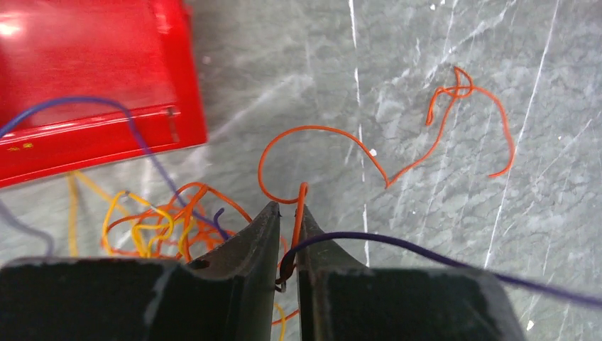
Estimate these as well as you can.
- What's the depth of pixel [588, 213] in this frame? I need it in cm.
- About 30.8 cm from the camera.
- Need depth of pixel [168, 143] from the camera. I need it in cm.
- The depth is 15.1 cm.
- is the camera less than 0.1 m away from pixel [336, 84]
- no
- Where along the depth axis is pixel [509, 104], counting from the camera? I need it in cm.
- Estimated at 26.3 cm.
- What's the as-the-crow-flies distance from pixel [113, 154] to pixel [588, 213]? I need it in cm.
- I'd say 41.9 cm.
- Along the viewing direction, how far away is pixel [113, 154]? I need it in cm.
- Pixel [113, 154] sits about 14.4 cm away.
